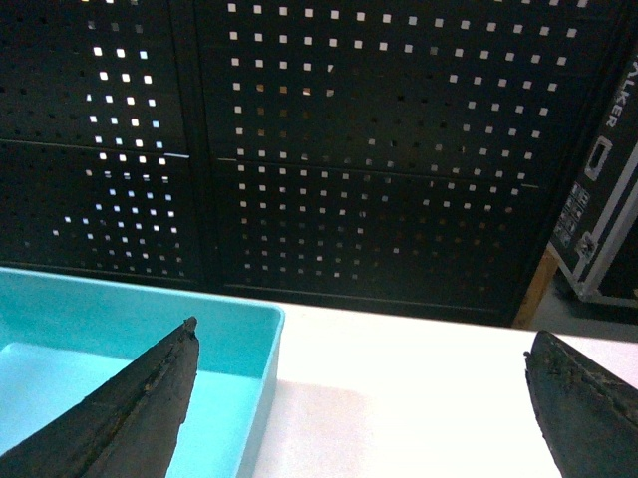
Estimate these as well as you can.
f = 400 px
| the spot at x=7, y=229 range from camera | 32.5 inches. |
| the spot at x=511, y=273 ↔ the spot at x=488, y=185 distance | 7.9 inches. |
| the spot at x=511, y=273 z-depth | 31.0 inches. |
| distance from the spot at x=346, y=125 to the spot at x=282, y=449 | 19.3 inches. |
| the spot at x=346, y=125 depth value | 25.8 inches. |
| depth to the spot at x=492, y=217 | 28.6 inches. |
